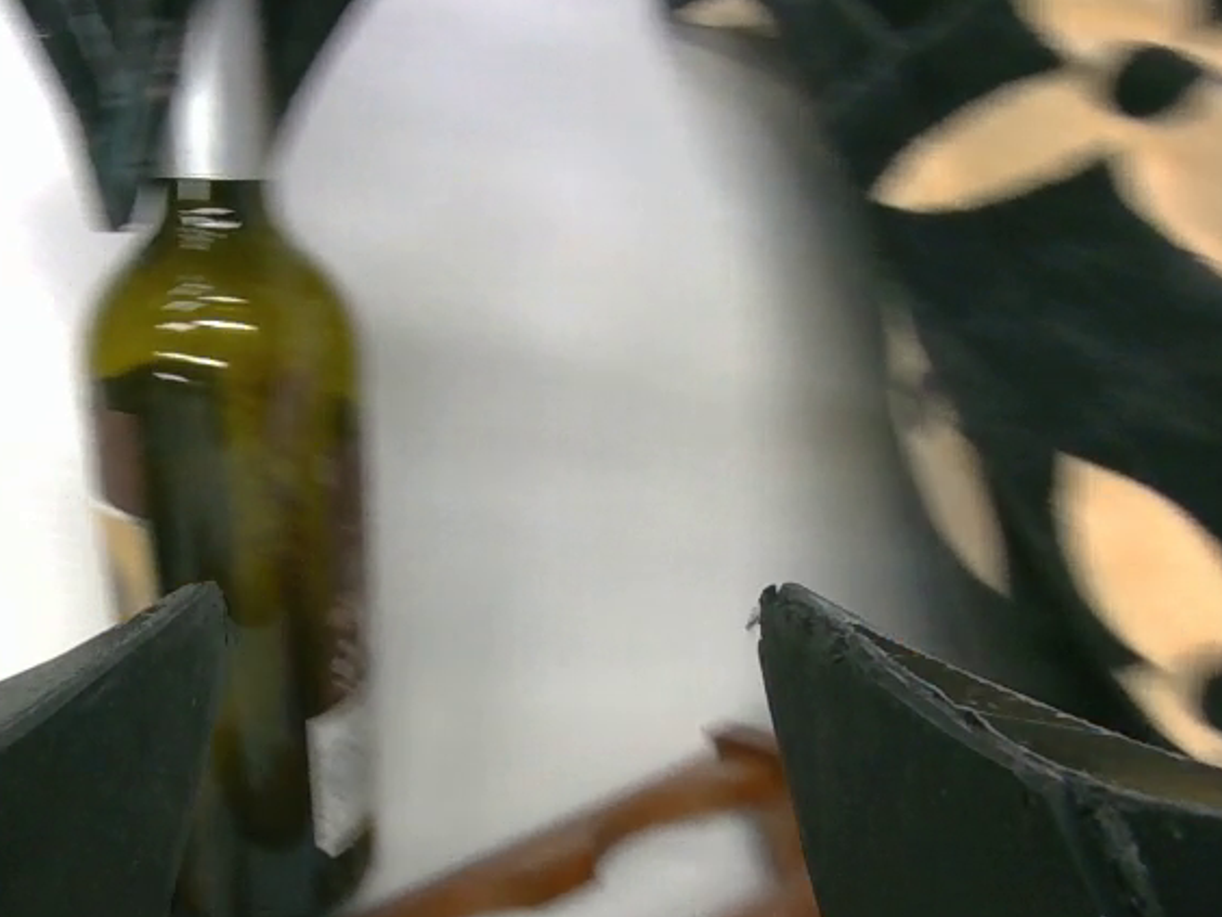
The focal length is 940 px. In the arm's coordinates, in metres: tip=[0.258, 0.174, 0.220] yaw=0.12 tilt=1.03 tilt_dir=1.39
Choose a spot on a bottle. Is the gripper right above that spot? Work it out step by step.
Bottle: at (226, 473)
Spot straight below the gripper: (310, 587)
Offset right in the image ≈ -0.024 m
Offset up in the image ≈ 0.028 m
Image right, in the arm's axes = (cos(yaw), sin(yaw)) = (cos(0.12), sin(0.12)) = (0.993, 0.120)
Image up, in the arm's axes = (-sin(yaw), cos(yaw)) = (-0.120, 0.993)
Move = offset right × image right + offset up × image up = -0.024 × (0.993, 0.120) + 0.028 × (-0.120, 0.993) = (-0.027, 0.025) m
New position = tip + move = (0.258, 0.174) + (-0.027, 0.025) = (0.231, 0.199) m
Distance to move = √((-0.027)² + 0.025²) = 0.037 m
Lined up (within 0.02 m)? 0.037 ≥ 0.02, so no
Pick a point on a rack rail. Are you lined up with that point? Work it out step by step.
Rack rail: at (540, 874)
Spot straight below the gripper: (310, 587)
Offset right in the image ≈ 0.107 m
Offset up in the image ≈ -0.110 m
Image right, in the arm's axes = (cos(yaw), sin(yaw)) = (cos(0.12), sin(0.12)) = (0.993, 0.120)
Image up, in the arm's axes = (-sin(yaw), cos(yaw)) = (-0.120, 0.993)
Move = offset right × image right + offset up × image up = 0.107 × (0.993, 0.120) + (-0.110) × (-0.120, 0.993) = (0.119, -0.096) m
New position = tip + move = (0.258, 0.174) + (0.119, -0.096) = (0.377, 0.078) m
Distance to move = √(0.119² + (-0.096)²) = 0.153 m
Lined up (within 0.02 m)? 0.153 ≥ 0.02, so no
